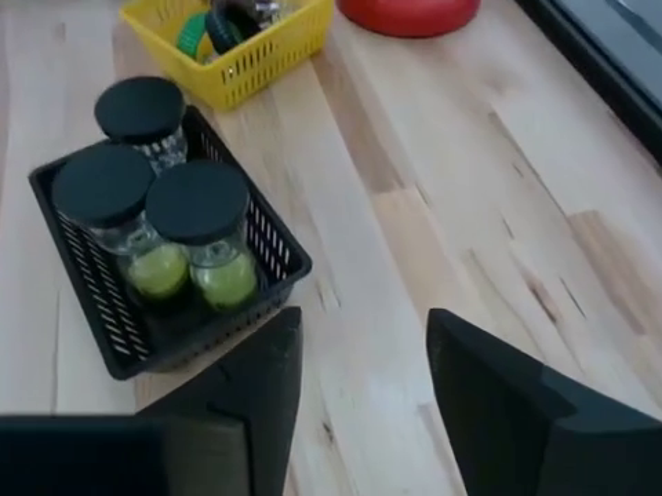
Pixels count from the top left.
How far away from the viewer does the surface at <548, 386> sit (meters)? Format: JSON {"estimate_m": 0.068}
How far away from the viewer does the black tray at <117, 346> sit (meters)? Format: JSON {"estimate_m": 0.221}
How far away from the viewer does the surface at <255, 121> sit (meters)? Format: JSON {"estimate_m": 0.370}
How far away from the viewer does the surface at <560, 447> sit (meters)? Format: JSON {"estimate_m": 0.056}
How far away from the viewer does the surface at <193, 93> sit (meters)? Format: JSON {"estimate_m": 0.382}
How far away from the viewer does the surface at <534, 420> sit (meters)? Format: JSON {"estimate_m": 0.061}
